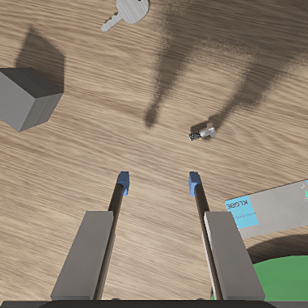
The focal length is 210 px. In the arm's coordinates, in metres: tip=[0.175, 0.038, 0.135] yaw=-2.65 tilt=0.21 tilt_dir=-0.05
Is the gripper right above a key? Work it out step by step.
Key: pixel (129, 7)
Going straight down, the gripper lands at: (166, 158)
Offset right in the image ≈ -0.035 m
Offset up in the image ≈ 0.144 m
Image right, in the arm's axes = (cos(yaw), sin(yaw)) = (cos(-2.65), sin(-2.65)) = (-0.882, -0.472)
Image up, in the arm's axes = (-sin(yaw), cos(yaw)) = (0.472, -0.882)
Move = offset right × image right + offset up × image up = -0.035 × (-0.882, -0.472) + 0.144 × (0.472, -0.882) = (0.099, -0.110) m
Goal = tip + move = (0.175, 0.038) + (0.099, -0.110) = (0.274, -0.072) m
Length of the move = √(0.099² + (-0.110)²) = 0.148 m
Lined up (within 0.02 m)? 0.148 ≥ 0.02, so no
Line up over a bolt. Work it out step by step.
Bolt: pixel (204, 132)
Going straight down, the gripper lands at: (166, 158)
Offset right in the image ≈ 0.037 m
Offset up in the image ≈ 0.036 m
Image right, in the arm's axes = (cos(yaw), sin(yaw)) = (cos(-2.65), sin(-2.65)) = (-0.882, -0.472)
Image up, in the arm's axes = (-sin(yaw), cos(yaw)) = (0.472, -0.882)
Move = offset right × image right + offset up × image up = 0.037 × (-0.882, -0.472) + 0.036 × (0.472, -0.882) = (-0.016, -0.049) m
Goal = tip + move = (0.175, 0.038) + (-0.016, -0.049) = (0.159, -0.011) m
Length of the move = √((-0.016)² + (-0.049)²) = 0.052 m
Lined up before the move (within 0.02 m)? 0.052 ≥ 0.02, so no
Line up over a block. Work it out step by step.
Block: pixel (21, 97)
Going straight down, the gripper lands at: (166, 158)
Offset right in the image ≈ -0.126 m
Offset up in the image ≈ 0.068 m
Image right, in the arm's axes = (cos(yaw), sin(yaw)) = (cos(-2.65), sin(-2.65)) = (-0.882, -0.472)
Image up, in the arm's axes = (-sin(yaw), cos(yaw)) = (0.472, -0.882)
Move = offset right × image right + offset up × image up = -0.126 × (-0.882, -0.472) + 0.068 × (0.472, -0.882) = (0.143, -0.001) m
Goal = tip + move = (0.175, 0.038) + (0.143, -0.001) = (0.318, 0.037) m
Length of the move = √(0.143² + (-0.001)²) = 0.143 m
Lined up before the move (within 0.02 m)? 0.143 ≥ 0.02, so no
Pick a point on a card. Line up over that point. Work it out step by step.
Card: pixel (275, 209)
Going straight down, the gripper lands at: (166, 158)
Offset right in the image ≈ 0.119 m
Offset up in the image ≈ -0.048 m
Image right, in the arm's axes = (cos(yaw), sin(yaw)) = (cos(-2.65), sin(-2.65)) = (-0.882, -0.472)
Image up, in the arm's axes = (-sin(yaw), cos(yaw)) = (0.472, -0.882)
Move = offset right × image right + offset up × image up = 0.119 × (-0.882, -0.472) + (-0.048) × (0.472, -0.882) = (-0.128, -0.014) m
Goal = tip + move = (0.175, 0.038) + (-0.128, -0.014) = (0.047, 0.024) m
Length of the move = √((-0.128)² + (-0.014)²) = 0.129 m
Lined up before the move (within 0.02 m)? 0.129 ≥ 0.02, so no
